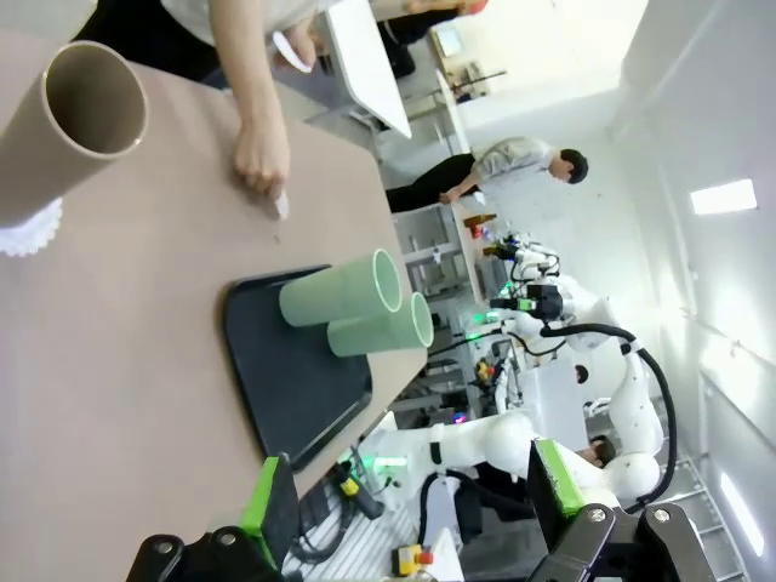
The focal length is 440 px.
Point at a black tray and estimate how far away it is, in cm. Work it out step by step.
Pixel: (303, 393)
Endpoints: (269, 277), (327, 444)
Span in pixels = sqrt((327 - 269)**2 + (444 - 277)**2) = 177 px
Real span ~ 26.0 cm
Depth = focal length * real span / span in pixels = 440 * 26.0 / 177 = 64.6 cm
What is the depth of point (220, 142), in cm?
56.6
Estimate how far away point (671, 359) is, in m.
3.968
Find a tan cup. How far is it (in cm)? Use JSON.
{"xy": [79, 120], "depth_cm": 25.4}
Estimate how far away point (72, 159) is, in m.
0.203
